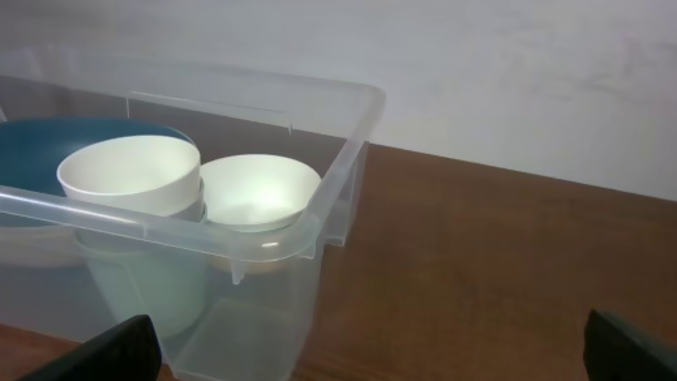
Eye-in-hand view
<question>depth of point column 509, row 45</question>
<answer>51.7 centimeters</answer>
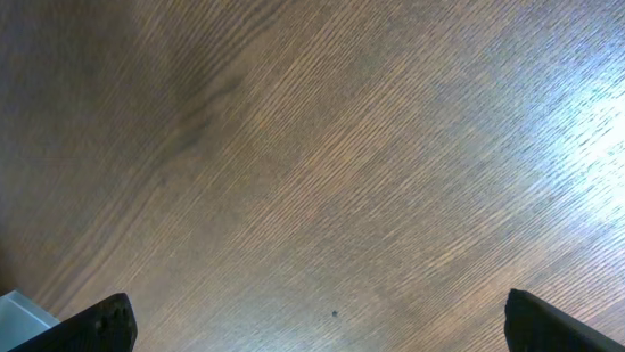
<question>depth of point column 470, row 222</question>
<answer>24.5 centimeters</answer>
